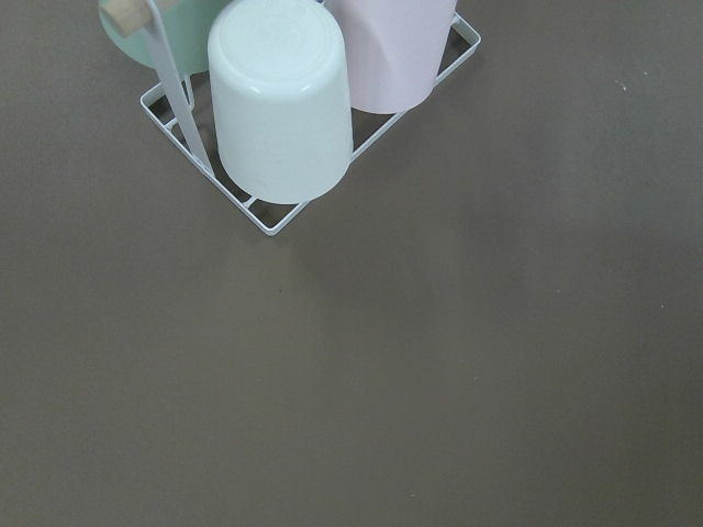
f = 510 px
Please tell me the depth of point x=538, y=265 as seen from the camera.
Roughly 37.8 cm.
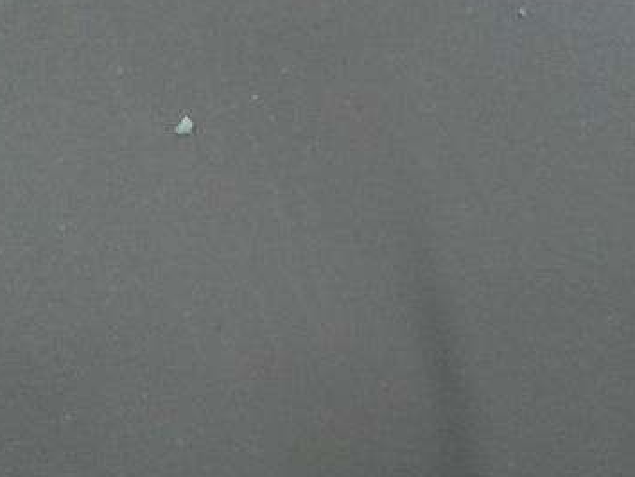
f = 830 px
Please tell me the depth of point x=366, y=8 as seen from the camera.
Roughly 19.1 cm.
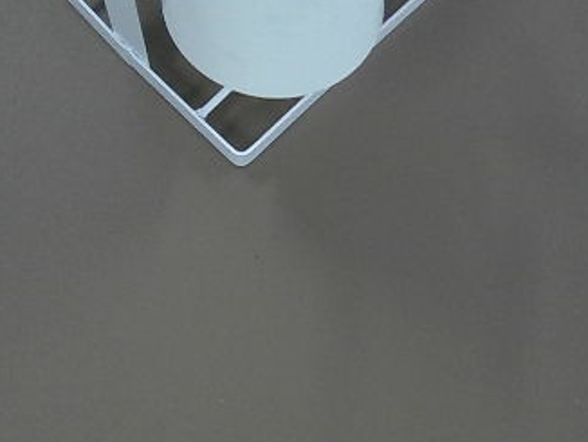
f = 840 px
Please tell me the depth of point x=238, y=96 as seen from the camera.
Roughly 36.5 cm.
